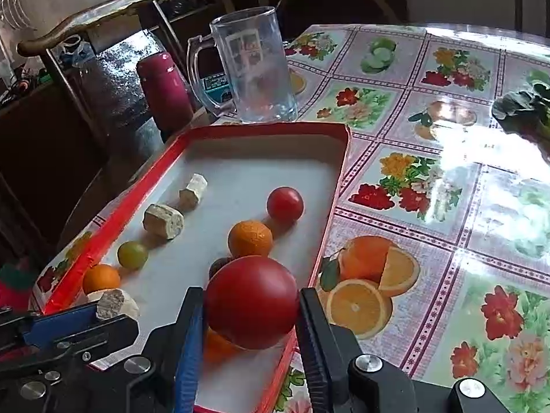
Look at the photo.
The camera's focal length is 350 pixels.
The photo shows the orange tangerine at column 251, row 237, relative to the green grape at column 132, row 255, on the right.
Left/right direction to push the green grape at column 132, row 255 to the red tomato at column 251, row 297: right.
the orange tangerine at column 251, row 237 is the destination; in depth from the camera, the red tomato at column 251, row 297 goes farther
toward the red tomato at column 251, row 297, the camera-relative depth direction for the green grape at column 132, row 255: closer
